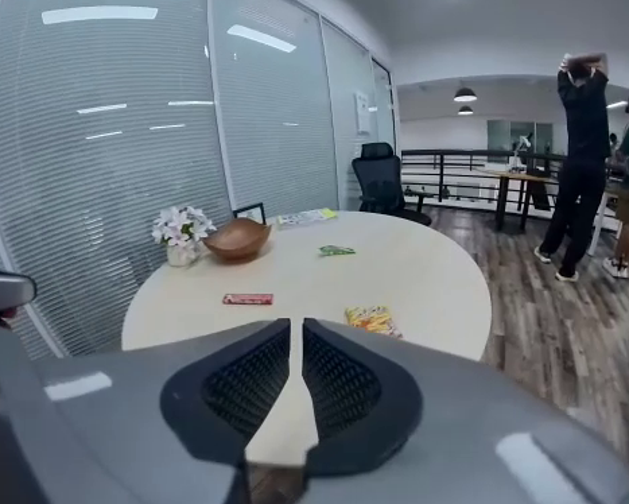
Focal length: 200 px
Q: Which sits further from the lens, the orange snack packet near 371,320 or the spot at 123,310? Don't guess: give "N/A" if it isn't shown.
A: spot at 123,310
Q: From where this photo was taken, how far away is the spot at 270,41? In cm, please.
A: 88.0
Q: At which pixel can you see the bowl, and how far away, in cm? Don't guess: give "N/A" if it isn't shown.
A: 237,237, 73.0 cm
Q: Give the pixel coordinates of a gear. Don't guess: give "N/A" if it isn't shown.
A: N/A
Q: does the camera sit more than 80 cm from the spot at 200,326
A: nope
